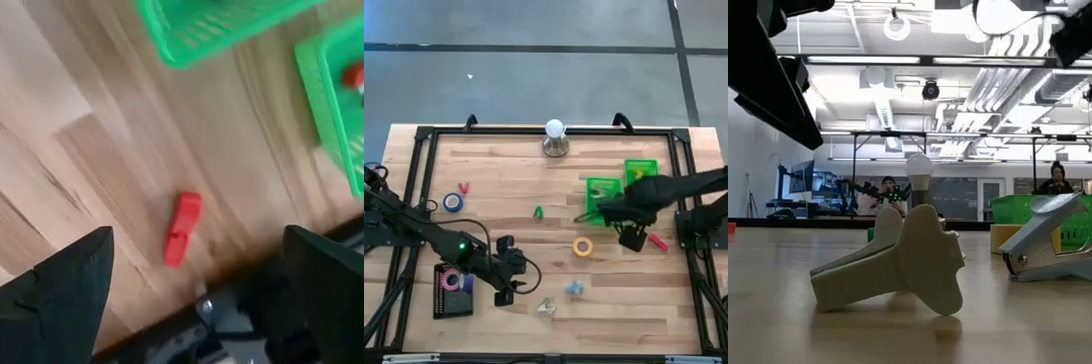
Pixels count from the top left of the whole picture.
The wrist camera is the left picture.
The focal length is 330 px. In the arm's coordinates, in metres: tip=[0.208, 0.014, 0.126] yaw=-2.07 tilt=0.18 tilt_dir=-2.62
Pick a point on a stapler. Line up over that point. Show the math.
Stapler: pixel (182, 227)
Going straight down, the gripper lands at: (158, 121)
Gap right in the picture ~ 0.018 m
Gap up in the picture ~ -0.091 m
Picture right, in the arm's axes = (cos(yaw), sin(yaw)) = (cos(-2.07), sin(-2.07)) = (-0.479, -0.878)
Picture up, in the arm's axes = (-sin(yaw), cos(yaw)) = (0.878, -0.479)
Move = gap right * picture right + gap up * picture up = 0.018 * (-0.479, -0.878) + (-0.091) * (0.878, -0.479) = (-0.089, 0.028) m
New position = tip + move = (0.208, 0.014) + (-0.089, 0.028) = (0.119, 0.042) m
Distance to move = sqrt((-0.089)**2 + 0.028**2) = 0.093 m
Lined up to begin with (within 0.02 m)? 0.093 >= 0.02, so no
